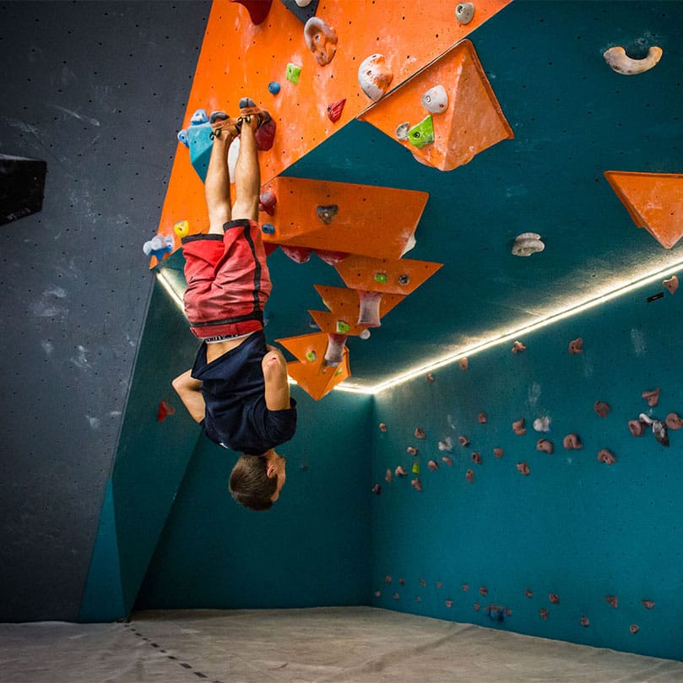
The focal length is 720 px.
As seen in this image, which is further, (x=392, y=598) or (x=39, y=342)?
(x=392, y=598)

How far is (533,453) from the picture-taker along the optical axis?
500cm

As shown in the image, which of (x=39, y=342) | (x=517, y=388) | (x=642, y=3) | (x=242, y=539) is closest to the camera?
(x=642, y=3)

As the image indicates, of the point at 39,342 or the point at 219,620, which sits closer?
the point at 39,342

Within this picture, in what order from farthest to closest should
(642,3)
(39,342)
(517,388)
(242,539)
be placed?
(242,539), (517,388), (39,342), (642,3)

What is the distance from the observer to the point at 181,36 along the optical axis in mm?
3682

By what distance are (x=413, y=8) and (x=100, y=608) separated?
15.0ft

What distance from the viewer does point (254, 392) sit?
2.78m

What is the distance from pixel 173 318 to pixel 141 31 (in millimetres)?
1723

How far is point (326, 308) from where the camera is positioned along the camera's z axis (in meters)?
4.87

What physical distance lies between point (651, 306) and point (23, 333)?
3.68 m

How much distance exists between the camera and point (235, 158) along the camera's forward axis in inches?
122

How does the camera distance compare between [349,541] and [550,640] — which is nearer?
[550,640]

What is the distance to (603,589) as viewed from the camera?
4359mm

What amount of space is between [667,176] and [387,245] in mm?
1217

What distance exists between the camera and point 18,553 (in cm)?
474

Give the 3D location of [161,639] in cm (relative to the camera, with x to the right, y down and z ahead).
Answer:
(-113, 187, 454)

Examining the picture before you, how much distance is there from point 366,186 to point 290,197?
332 millimetres

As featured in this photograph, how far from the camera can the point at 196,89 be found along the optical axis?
3.69 metres

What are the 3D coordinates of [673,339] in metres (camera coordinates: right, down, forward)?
(1.86, -0.01, 4.06)

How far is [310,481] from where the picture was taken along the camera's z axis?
7000 millimetres

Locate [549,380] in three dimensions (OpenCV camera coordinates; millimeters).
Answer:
(1414, 264, 4930)

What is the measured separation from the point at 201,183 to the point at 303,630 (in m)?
3.32
